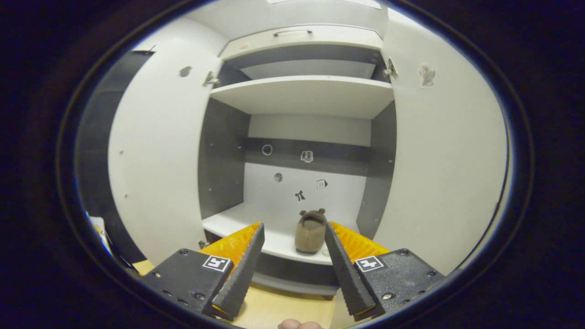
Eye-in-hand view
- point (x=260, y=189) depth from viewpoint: 61.2 centimeters.
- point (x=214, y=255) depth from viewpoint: 7.5 centimeters.
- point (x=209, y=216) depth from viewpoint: 40.9 centimeters.
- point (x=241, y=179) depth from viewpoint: 60.0 centimeters.
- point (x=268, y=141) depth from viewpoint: 58.7 centimeters.
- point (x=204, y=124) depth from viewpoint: 34.7 centimeters.
